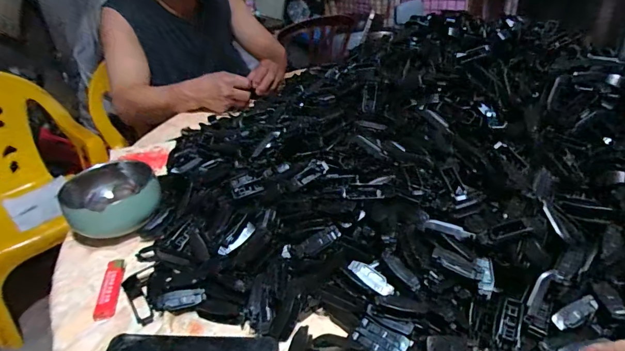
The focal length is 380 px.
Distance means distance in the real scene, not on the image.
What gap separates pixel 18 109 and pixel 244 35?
36.50 inches

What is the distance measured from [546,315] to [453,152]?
186mm

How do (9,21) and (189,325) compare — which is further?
(9,21)

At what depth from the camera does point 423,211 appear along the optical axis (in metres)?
0.396

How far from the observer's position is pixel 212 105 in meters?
0.839

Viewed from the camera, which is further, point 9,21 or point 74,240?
point 9,21

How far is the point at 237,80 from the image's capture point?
2.761ft

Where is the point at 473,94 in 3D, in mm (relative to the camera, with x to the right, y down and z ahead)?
(202, -101, 474)

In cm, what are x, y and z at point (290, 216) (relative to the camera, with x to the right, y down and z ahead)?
(-2.6, 4.7, 43.4)

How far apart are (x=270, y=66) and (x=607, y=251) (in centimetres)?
74.0

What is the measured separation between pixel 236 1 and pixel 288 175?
90.4 cm

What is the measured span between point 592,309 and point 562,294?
0.025 meters

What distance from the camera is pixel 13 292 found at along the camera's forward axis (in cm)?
130.4

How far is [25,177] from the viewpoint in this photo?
157.4 cm

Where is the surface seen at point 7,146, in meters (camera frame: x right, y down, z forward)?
(-1.134, -0.107, 1.404)

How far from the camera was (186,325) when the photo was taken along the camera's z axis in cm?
39.0

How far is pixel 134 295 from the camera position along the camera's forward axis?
1.387 feet

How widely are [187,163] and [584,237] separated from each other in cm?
48.5

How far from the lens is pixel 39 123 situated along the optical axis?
1.778 metres

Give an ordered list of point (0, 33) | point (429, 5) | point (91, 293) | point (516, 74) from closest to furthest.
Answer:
point (91, 293) < point (516, 74) < point (0, 33) < point (429, 5)

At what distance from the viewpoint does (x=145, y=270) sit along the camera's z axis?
45.0 cm

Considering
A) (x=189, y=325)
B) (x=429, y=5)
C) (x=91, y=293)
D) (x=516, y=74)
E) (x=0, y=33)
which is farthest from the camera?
(x=429, y=5)

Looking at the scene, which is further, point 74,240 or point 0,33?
point 0,33
